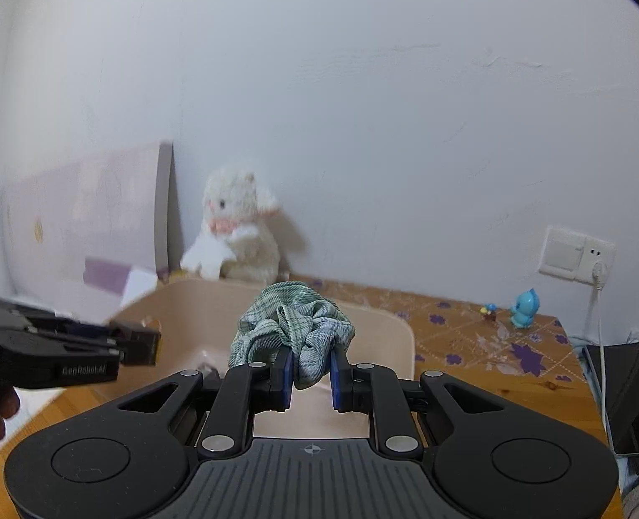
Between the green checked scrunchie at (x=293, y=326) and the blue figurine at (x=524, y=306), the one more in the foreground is the green checked scrunchie.
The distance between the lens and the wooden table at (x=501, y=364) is 38.9 cm.
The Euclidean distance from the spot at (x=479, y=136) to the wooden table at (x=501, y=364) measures 36.6 cm.
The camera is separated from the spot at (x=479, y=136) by 44.9 cm.
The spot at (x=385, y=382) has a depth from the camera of 8.5 cm.
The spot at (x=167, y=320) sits 36.3 cm from the camera.
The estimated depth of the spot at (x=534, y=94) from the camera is 38.2 cm.
